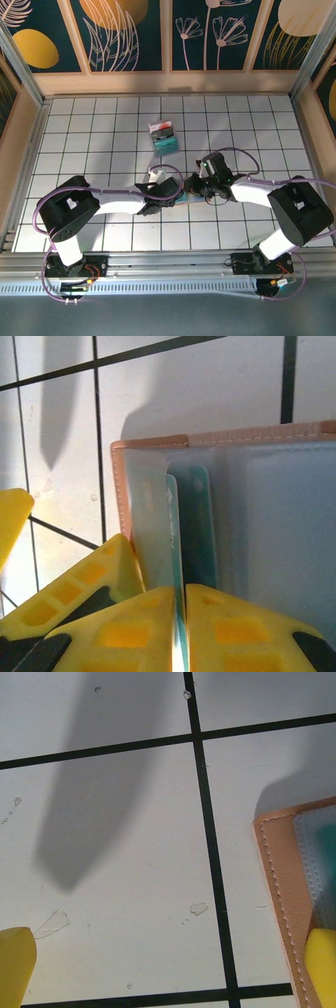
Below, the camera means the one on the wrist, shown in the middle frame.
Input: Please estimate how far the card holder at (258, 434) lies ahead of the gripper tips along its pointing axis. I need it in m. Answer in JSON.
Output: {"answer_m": 0.029}
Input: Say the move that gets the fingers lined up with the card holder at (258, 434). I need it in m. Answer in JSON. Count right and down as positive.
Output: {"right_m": 0.025, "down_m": -0.043}
